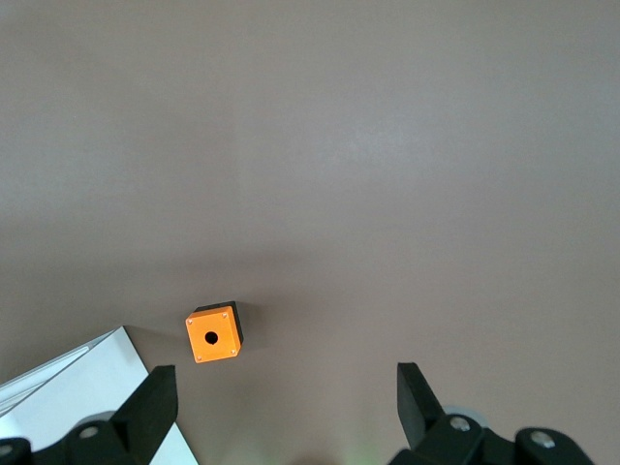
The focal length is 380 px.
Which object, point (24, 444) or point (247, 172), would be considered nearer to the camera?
point (24, 444)

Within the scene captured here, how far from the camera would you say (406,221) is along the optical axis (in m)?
0.650

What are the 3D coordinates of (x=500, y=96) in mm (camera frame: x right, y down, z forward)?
(314, -230, 621)

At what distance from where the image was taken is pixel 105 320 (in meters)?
0.680

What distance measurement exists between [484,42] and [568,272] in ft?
1.386

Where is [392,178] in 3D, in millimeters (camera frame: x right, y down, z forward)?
(138, -95, 641)

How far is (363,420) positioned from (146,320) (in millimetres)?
443

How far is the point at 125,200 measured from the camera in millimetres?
652

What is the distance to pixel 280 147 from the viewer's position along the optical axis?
637mm

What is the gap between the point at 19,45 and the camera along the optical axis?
2.035 ft

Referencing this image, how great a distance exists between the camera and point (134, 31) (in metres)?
0.615

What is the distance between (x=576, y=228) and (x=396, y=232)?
0.315 meters

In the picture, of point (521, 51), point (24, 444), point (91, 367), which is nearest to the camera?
point (24, 444)

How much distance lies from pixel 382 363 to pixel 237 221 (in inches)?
14.44

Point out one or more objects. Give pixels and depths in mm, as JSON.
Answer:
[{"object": "orange box", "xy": [214, 332], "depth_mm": 613}]

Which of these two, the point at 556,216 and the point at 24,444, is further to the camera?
the point at 556,216

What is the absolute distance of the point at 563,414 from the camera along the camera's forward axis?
2.272 ft

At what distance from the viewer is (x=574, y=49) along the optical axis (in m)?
0.610
